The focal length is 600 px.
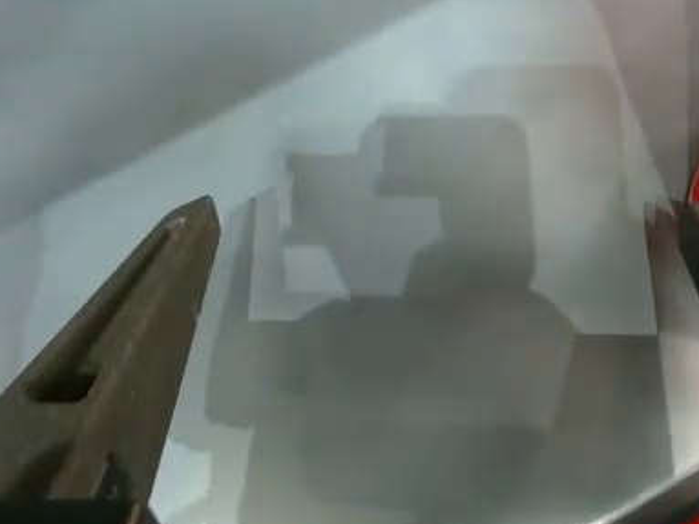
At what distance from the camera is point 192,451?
14.6 centimetres

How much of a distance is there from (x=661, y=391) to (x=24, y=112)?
19.0cm

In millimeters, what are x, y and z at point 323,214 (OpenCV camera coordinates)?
(-6, -12, 156)

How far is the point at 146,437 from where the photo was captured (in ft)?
0.311

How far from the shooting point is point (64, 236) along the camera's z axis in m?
0.169

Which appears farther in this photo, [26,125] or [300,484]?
[26,125]

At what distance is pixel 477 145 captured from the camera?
0.502 ft

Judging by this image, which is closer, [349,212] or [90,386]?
[90,386]

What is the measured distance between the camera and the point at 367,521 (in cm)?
13.3

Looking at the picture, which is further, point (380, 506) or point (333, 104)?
point (333, 104)

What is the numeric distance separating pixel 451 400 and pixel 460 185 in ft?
0.177

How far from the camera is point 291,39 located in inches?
6.86

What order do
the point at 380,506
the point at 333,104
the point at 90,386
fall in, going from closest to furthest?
the point at 90,386
the point at 380,506
the point at 333,104

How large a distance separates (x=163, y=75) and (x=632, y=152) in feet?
0.437

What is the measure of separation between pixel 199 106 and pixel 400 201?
0.066 meters

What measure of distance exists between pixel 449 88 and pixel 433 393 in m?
0.081

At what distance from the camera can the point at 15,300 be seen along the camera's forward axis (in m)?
0.166

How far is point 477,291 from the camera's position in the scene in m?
0.142

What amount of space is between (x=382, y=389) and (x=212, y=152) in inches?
3.16

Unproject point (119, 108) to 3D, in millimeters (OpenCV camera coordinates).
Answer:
(-66, -45, 178)

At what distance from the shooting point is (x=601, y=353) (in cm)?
13.2

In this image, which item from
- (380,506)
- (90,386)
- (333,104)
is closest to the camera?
(90,386)

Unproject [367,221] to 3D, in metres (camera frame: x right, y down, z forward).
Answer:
(0.005, -0.010, 0.153)
